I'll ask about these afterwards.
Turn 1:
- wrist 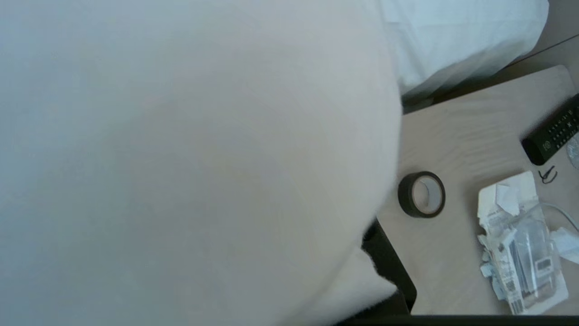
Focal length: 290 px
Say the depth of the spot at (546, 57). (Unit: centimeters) Looks like 52.1 cm.
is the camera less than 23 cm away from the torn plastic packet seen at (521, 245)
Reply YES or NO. NO.
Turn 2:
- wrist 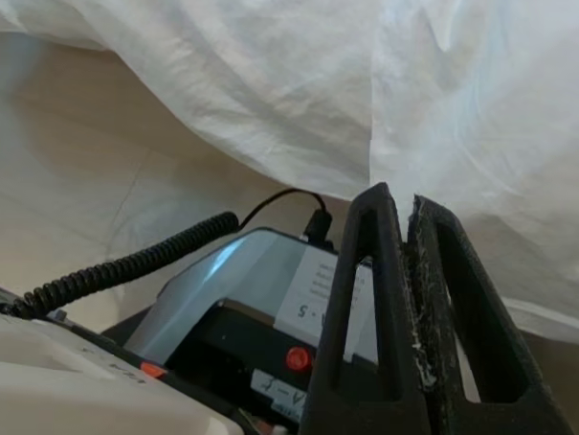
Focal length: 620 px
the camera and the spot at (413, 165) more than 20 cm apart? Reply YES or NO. YES.
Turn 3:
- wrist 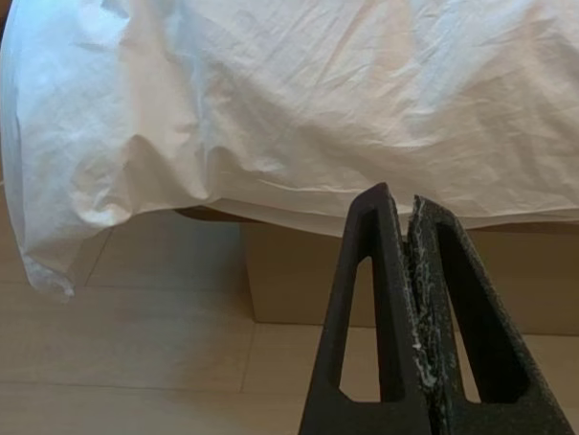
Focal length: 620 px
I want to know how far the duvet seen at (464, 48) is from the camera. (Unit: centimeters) I'd estimate 56.1 cm.
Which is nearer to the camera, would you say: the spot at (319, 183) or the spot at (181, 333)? Closer: the spot at (319, 183)
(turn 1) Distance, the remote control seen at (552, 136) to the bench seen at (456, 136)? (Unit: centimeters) Around 19.8 cm.
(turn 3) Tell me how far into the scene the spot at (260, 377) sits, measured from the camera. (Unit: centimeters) 93.2 cm from the camera.
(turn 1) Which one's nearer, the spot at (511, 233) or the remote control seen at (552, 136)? It's the spot at (511, 233).
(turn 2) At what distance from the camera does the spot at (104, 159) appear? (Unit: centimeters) Around 121.7 cm.
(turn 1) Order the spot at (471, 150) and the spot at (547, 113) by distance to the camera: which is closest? The nearer one is the spot at (471, 150).
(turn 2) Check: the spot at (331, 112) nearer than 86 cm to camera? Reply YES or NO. YES.
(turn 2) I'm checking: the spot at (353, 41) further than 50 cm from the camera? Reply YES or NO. NO.
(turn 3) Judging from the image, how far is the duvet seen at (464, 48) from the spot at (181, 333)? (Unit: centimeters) That's roughly 64.8 cm.
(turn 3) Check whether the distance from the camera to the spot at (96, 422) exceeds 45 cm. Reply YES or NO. YES.
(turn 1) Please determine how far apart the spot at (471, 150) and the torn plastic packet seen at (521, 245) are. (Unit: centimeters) Estimated: 14.5 cm.
